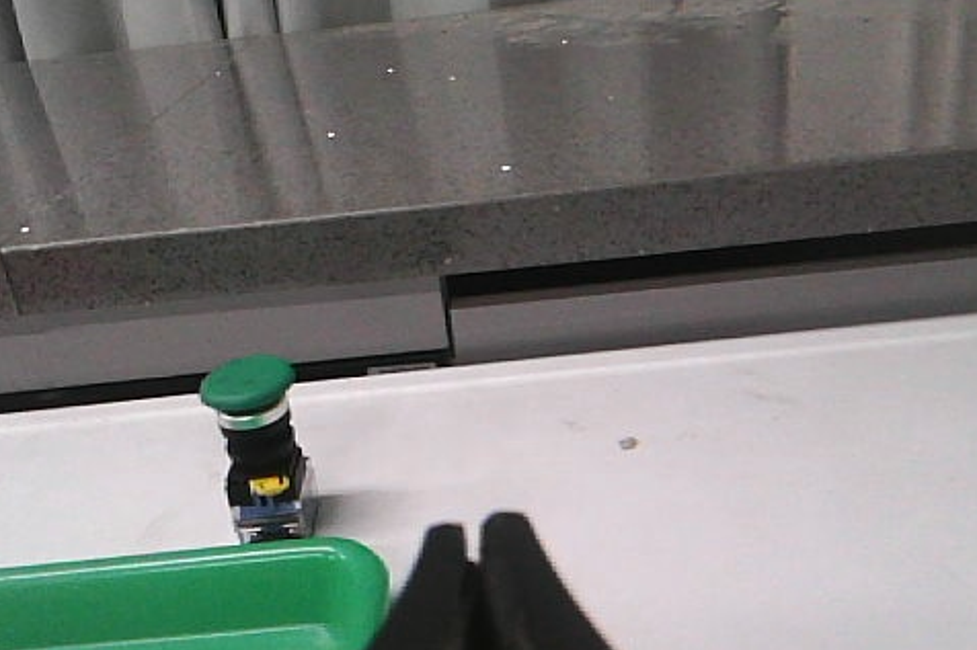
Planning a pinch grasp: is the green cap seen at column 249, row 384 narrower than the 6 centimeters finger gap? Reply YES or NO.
YES

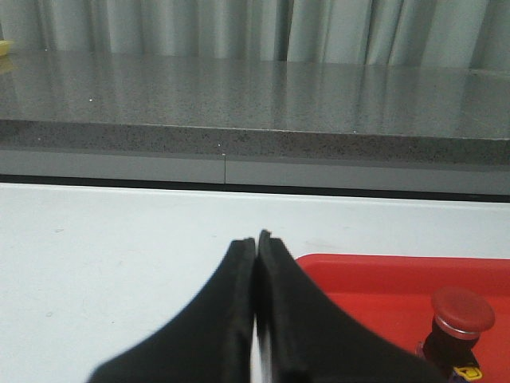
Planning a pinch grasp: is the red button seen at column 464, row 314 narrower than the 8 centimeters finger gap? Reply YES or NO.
YES

